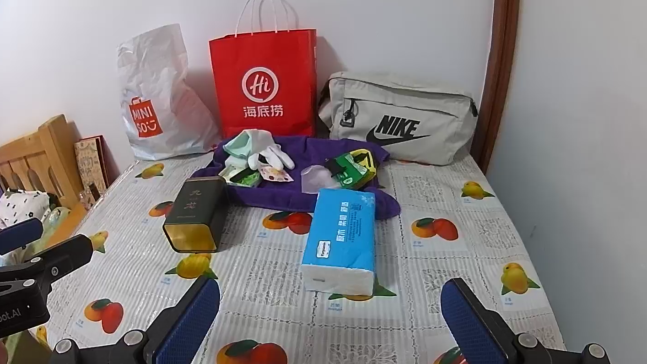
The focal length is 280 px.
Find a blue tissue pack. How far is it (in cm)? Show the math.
Location: (341, 239)
Opposite edges: (307, 236), (375, 247)
Size in the image = √((375 − 307)² + (247 − 236)²) = 69 px
True size ≈ 8.7 cm
Distance from the camera = focal length × true size ÷ size in the image = 280 × 8.7 ÷ 69 = 35.3 cm
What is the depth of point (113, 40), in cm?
56.5
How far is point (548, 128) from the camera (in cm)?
48.2
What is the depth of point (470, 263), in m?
0.392
